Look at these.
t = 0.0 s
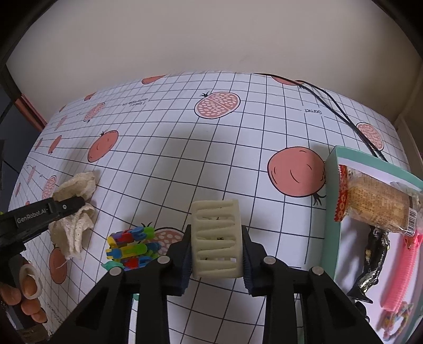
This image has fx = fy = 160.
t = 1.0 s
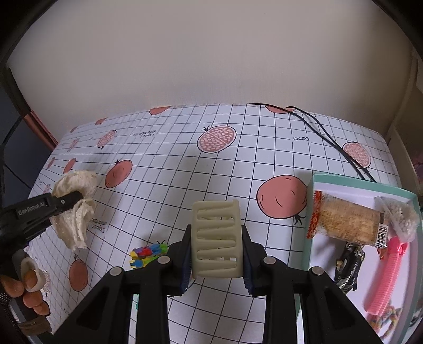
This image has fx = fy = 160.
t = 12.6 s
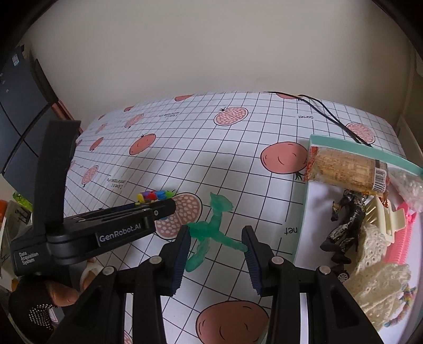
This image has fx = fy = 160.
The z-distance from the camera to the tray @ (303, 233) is 14.5 cm.
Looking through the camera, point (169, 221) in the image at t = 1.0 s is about 21.0 cm away.
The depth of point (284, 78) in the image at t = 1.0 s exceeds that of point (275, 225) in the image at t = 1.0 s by 10.4 cm.
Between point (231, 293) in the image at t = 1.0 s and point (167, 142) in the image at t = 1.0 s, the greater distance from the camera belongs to point (167, 142) in the image at t = 1.0 s.
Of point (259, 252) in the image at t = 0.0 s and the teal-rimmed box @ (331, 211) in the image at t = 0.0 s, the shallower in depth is point (259, 252) in the image at t = 0.0 s.
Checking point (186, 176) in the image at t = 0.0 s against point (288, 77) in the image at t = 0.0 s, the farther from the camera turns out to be point (288, 77) in the image at t = 0.0 s.
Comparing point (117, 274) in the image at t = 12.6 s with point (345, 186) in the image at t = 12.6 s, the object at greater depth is point (345, 186) in the image at t = 12.6 s.
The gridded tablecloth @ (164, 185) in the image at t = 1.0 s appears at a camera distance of 24.3 cm.
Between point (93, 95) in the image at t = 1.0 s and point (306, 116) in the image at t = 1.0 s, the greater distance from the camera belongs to point (93, 95) in the image at t = 1.0 s.
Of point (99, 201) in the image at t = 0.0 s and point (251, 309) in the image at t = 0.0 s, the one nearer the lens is point (251, 309) in the image at t = 0.0 s.
